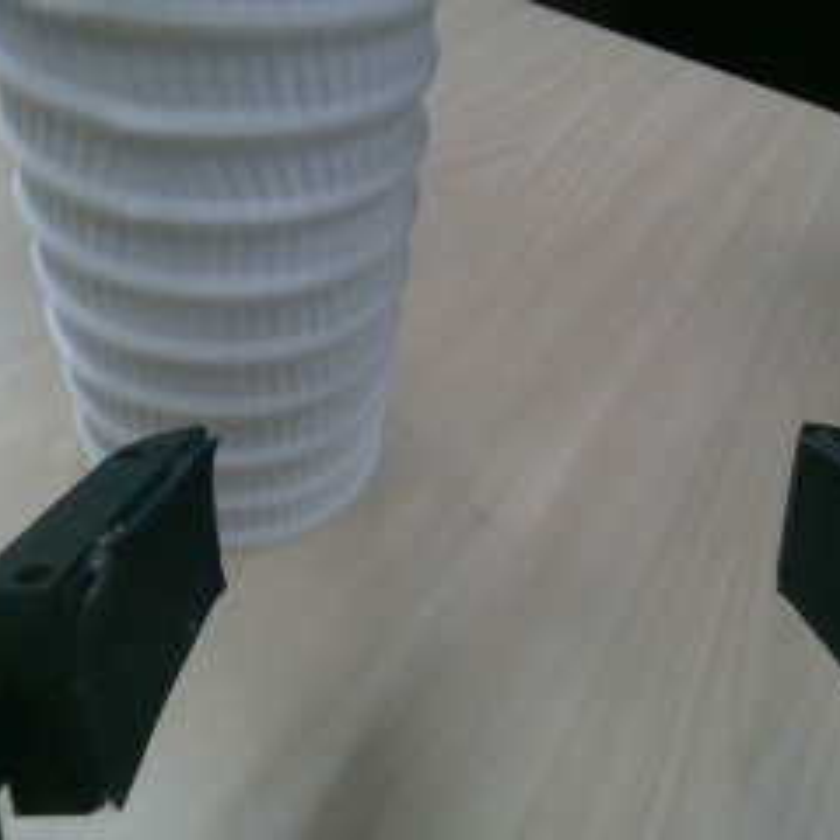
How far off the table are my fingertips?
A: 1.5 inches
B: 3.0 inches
B

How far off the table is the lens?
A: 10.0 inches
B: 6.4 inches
B

